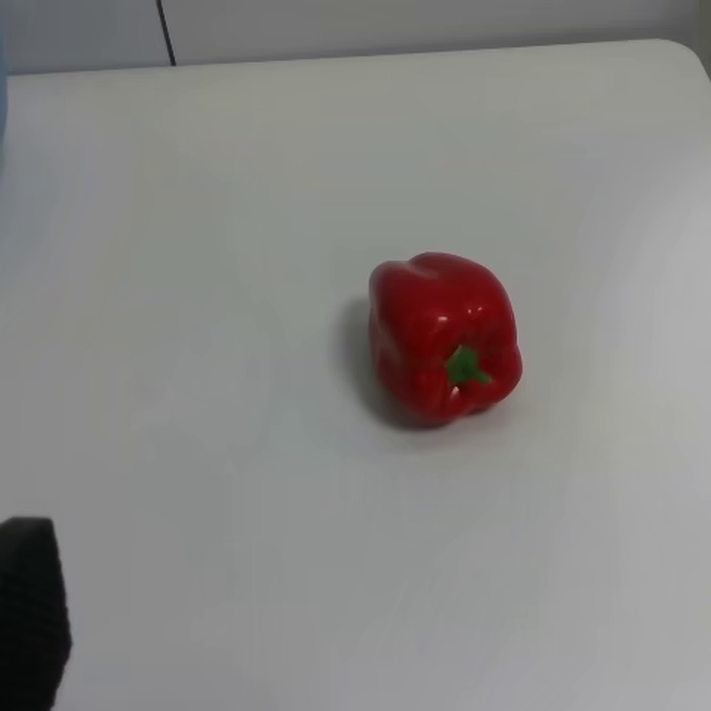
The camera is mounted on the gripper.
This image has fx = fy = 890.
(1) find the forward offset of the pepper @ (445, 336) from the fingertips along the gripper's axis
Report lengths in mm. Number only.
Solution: 293
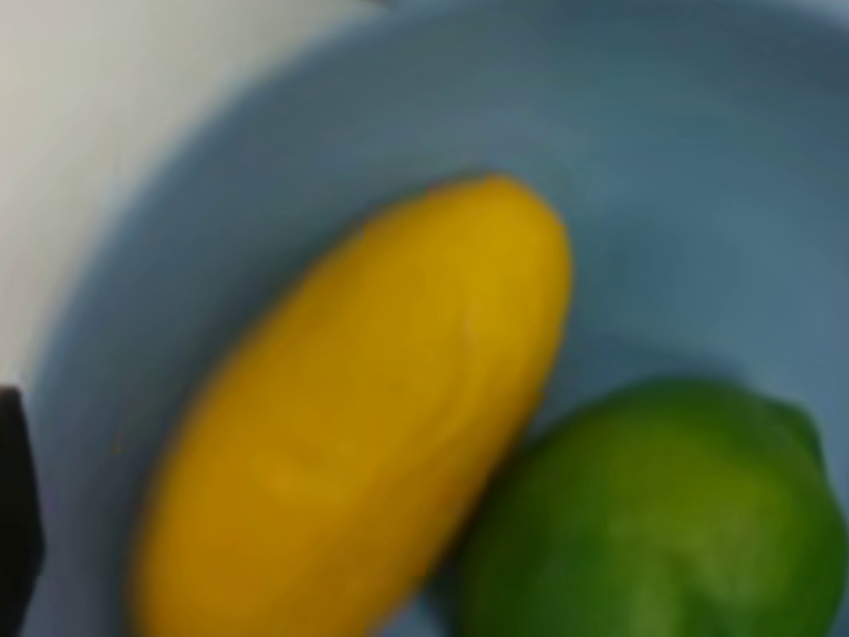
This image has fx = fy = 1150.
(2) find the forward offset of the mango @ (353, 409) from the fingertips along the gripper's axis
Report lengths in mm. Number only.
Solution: 74
